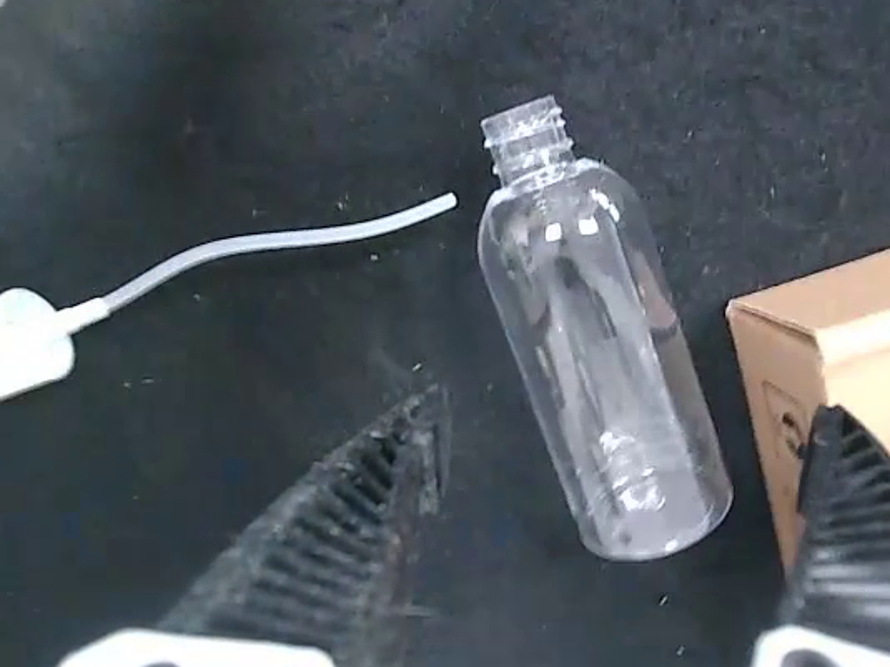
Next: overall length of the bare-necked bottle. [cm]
~11.7cm.
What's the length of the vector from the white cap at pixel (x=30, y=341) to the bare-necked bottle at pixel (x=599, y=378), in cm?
~14.4cm.
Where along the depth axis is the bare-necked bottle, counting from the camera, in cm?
~18.5cm.
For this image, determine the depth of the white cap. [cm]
~19.2cm.
